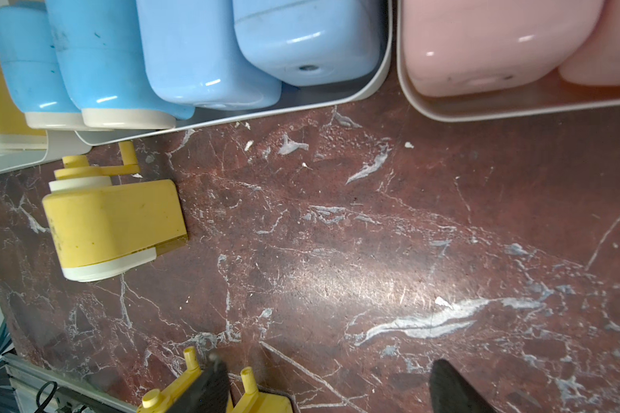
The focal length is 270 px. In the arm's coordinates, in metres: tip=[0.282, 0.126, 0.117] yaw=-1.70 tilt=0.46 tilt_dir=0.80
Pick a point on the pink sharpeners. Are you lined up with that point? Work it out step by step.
Pink sharpeners: at (497, 38)
Where the gripper would land: (384, 266)
Error right in the picture ≈ 0.044 m
Error up in the picture ≈ 0.102 m
Picture right, in the arm's axes = (cos(yaw), sin(yaw)) = (cos(-1.70), sin(-1.70)) = (-0.129, -0.992)
Picture up, in the arm's axes = (-sin(yaw), cos(yaw)) = (0.992, -0.129)
Move = error right × picture right + error up × picture up = 0.044 × (-0.129, -0.992) + 0.102 × (0.992, -0.129) = (0.096, -0.057) m
Target = tip + move = (0.282, 0.126) + (0.096, -0.057) = (0.378, 0.069) m
Length of the move = √(0.096² + (-0.057)²) = 0.112 m
Lined up (within 0.02 m)? 0.112 ≥ 0.02, so no
